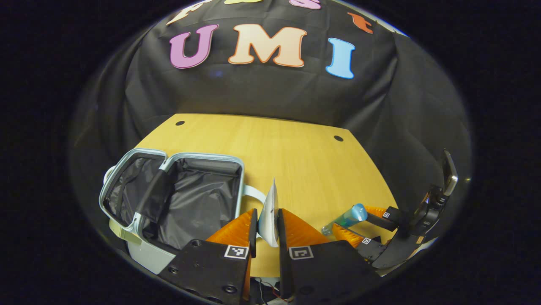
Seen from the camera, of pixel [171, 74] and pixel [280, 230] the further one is pixel [171, 74].
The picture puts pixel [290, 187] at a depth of 36.3 cm.
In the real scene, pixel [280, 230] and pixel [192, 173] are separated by 33.3 cm, point to point.
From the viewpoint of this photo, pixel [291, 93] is 58.3 cm away.
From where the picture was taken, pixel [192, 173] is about 33.6 cm away.
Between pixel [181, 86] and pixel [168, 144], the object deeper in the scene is pixel [181, 86].
